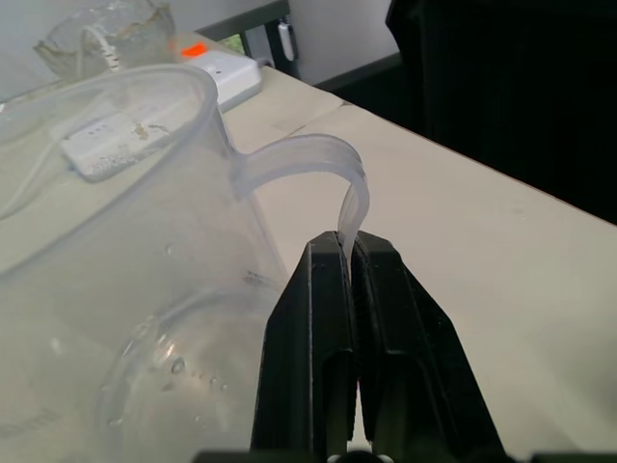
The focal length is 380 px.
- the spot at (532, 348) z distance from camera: 14 cm
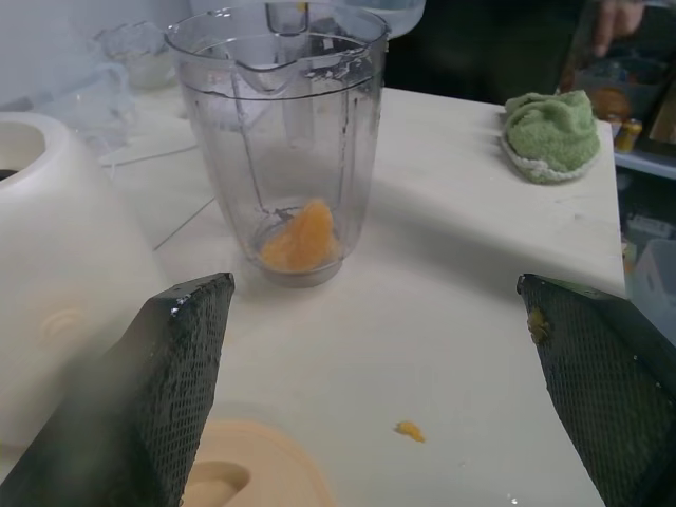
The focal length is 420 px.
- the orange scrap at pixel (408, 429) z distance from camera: 24 cm
